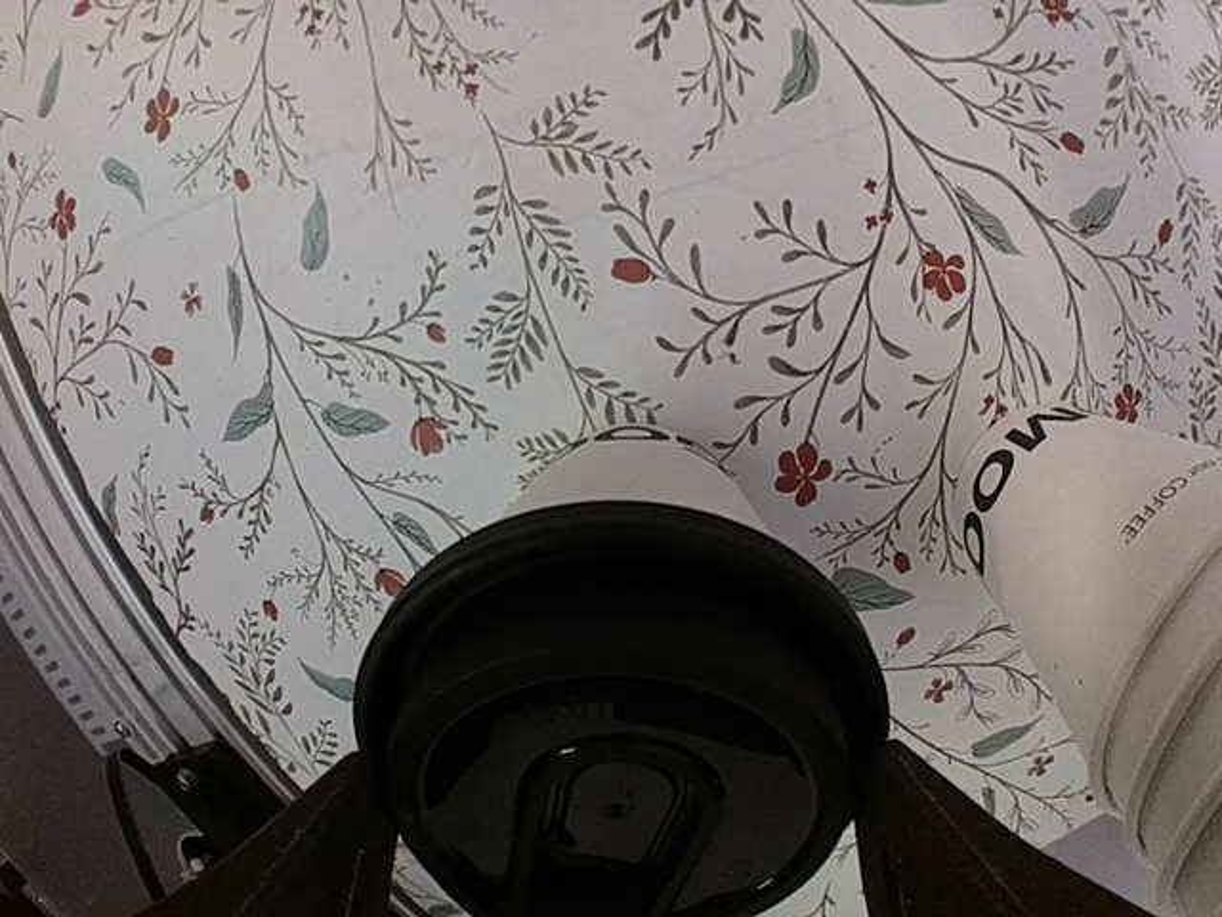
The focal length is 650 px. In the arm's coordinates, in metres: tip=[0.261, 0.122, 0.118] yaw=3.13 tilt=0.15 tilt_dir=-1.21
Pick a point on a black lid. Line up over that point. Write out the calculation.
Black lid: at (621, 702)
Spot straight below the gripper: (622, 787)
Offset right in the picture: about 0.001 m
Offset up in the picture: about 0.024 m
Picture right, in the arm's axes = (cos(yaw), sin(yaw)) = (cos(3.13), sin(3.13)) = (-1.000, 0.012)
Picture up, in the arm's axes = (-sin(yaw), cos(yaw)) = (-0.012, -1.000)
Move = offset right * picture right + offset up * picture up = 0.001 * (-1.000, 0.012) + 0.024 * (-0.012, -1.000) = (-0.001, -0.024) m
Goal = tip + move = (0.261, 0.122) + (-0.001, -0.024) = (0.260, 0.098) m
Distance to move = sqrt((-0.001)^2 + (-0.024)^2) = 0.024 m
Lined up before the move (within 0.02 m)? 0.024 >= 0.02, so no
